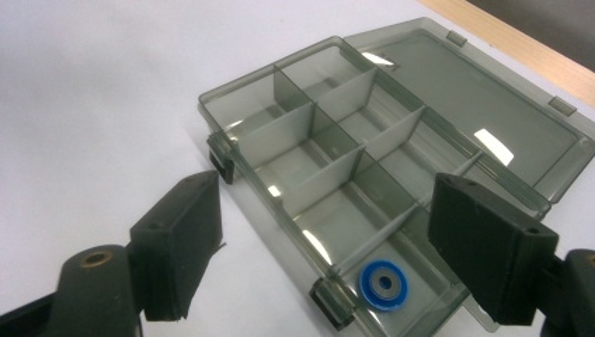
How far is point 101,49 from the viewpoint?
292 mm

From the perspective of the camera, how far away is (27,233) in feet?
0.63

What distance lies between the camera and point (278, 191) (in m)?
0.22

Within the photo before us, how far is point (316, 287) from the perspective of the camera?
0.531ft

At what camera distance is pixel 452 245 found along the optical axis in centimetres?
8.7

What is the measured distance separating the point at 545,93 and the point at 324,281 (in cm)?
27.1

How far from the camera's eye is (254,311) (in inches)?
6.93

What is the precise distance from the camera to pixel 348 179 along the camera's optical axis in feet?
0.72

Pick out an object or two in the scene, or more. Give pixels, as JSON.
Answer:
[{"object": "small ring-shaped washer", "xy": [383, 285]}]

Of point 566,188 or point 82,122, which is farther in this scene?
point 82,122

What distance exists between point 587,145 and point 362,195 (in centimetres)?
19.5

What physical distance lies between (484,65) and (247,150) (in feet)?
0.83

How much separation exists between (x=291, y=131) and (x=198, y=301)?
12.4 centimetres

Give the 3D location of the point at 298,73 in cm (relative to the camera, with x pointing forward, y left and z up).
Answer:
(25.2, -0.1, 7.8)

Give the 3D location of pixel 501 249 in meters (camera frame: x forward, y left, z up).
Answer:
(0.070, -0.047, -0.019)

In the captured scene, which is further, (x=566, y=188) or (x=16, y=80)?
(x=16, y=80)

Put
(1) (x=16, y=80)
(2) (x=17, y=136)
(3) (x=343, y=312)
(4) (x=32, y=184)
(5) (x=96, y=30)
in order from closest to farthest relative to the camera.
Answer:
1. (3) (x=343, y=312)
2. (4) (x=32, y=184)
3. (2) (x=17, y=136)
4. (1) (x=16, y=80)
5. (5) (x=96, y=30)

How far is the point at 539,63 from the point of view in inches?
13.40
